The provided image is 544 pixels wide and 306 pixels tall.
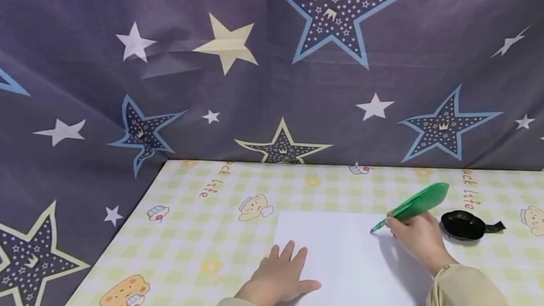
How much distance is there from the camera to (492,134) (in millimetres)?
647

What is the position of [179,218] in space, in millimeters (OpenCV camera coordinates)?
(-171, 135, 650)

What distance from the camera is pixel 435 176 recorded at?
0.679 meters

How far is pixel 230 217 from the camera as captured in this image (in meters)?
0.638

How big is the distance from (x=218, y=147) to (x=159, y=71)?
0.214 metres

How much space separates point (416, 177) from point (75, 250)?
624 millimetres

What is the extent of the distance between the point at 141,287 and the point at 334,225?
1.066 ft

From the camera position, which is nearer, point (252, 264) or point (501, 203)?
point (252, 264)

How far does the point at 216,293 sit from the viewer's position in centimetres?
50.5

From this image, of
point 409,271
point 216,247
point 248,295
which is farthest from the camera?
point 216,247

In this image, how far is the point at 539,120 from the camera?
612 millimetres

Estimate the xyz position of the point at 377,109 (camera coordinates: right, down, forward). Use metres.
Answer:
(0.190, -0.087, 0.608)

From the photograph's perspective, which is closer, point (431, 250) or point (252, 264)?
point (431, 250)

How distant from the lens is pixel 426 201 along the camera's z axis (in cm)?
45.7

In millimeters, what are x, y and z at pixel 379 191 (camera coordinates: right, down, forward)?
(213, 85, 661)

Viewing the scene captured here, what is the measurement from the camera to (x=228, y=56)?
0.640 meters

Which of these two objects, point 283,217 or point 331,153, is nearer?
point 283,217

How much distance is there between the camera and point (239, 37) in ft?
2.027

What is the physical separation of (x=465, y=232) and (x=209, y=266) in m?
0.429

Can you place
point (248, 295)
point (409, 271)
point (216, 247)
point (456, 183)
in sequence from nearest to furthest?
point (248, 295) → point (409, 271) → point (216, 247) → point (456, 183)

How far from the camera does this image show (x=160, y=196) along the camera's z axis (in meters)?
0.709

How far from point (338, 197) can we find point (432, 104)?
257 millimetres

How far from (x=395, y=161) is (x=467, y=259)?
0.280m
